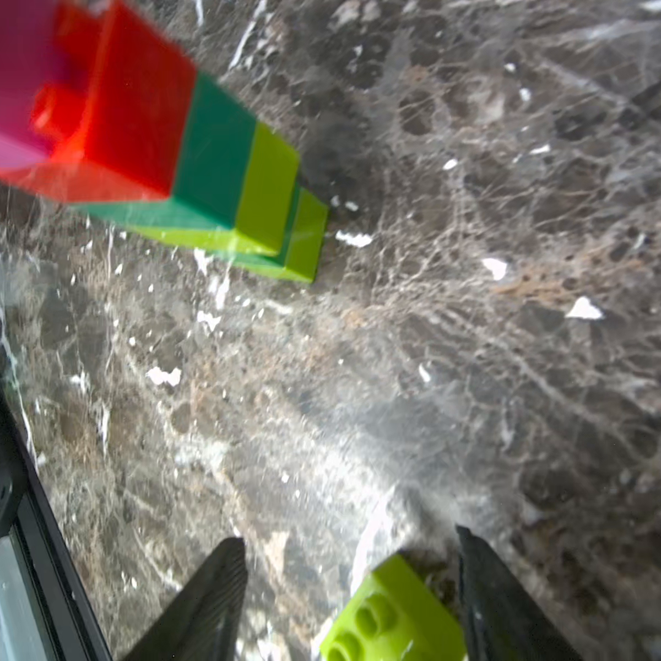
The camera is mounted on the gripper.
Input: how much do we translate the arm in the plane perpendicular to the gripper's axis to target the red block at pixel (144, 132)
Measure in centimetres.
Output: 4.6 cm left and 9.0 cm up.
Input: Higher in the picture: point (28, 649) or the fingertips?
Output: The fingertips.
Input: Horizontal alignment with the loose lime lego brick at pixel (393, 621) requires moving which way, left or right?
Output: Right.
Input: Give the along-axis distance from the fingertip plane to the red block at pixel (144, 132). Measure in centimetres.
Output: 2.9 cm.
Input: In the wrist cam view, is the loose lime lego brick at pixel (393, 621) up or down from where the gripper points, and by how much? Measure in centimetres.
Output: 2.6 cm down.
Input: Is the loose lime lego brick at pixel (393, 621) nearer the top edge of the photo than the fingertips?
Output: No.
